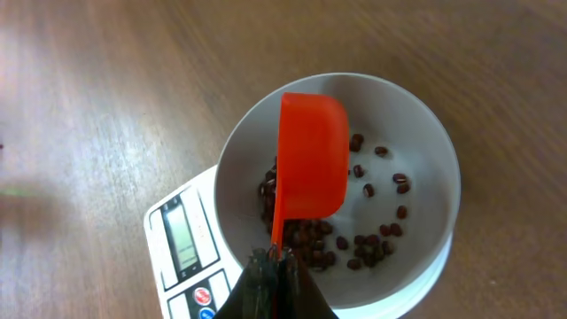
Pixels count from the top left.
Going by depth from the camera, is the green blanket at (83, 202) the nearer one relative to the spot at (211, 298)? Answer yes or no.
no green blanket in view

